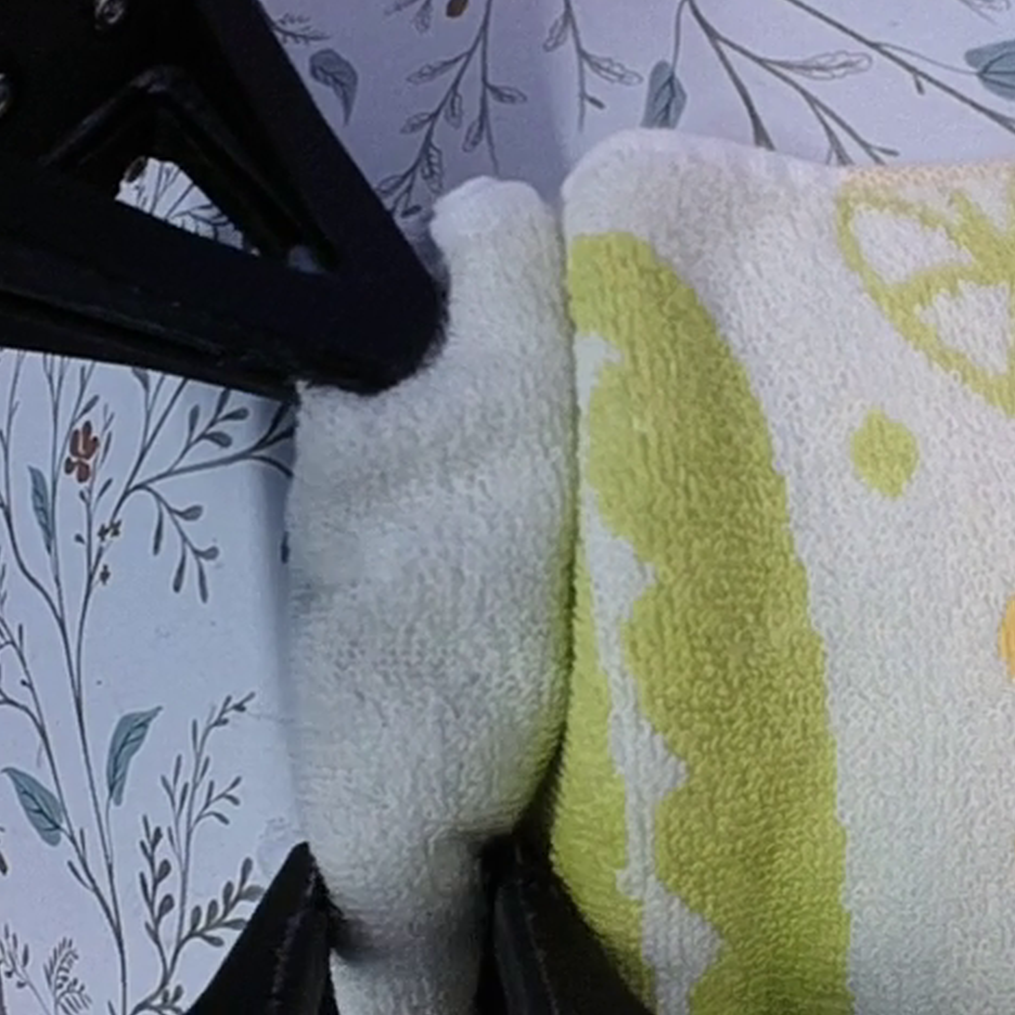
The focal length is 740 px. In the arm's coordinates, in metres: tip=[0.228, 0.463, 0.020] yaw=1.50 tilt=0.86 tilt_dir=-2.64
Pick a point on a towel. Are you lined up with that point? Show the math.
Towel: pixel (825, 671)
Where the gripper would land if it went straight down: (412, 870)
Error right in the image ≈ 0.055 m
Error up in the image ≈ 0.024 m
Image right, in the arm's axes = (cos(yaw), sin(yaw)) = (cos(1.50), sin(1.50)) = (0.071, 0.997)
Image up, in the arm's axes = (-sin(yaw), cos(yaw)) = (-0.997, 0.071)
Move = error right × image right + error up × image up = 0.055 × (0.071, 0.997) + 0.024 × (-0.997, 0.071) = (-0.020, 0.057) m
Target = tip + move = (0.228, 0.463) + (-0.020, 0.057) = (0.208, 0.520) m
Distance to move = √((-0.020)² + 0.057²) = 0.060 m
Lined up (within 0.02 m)? 0.060 ≥ 0.02, so no
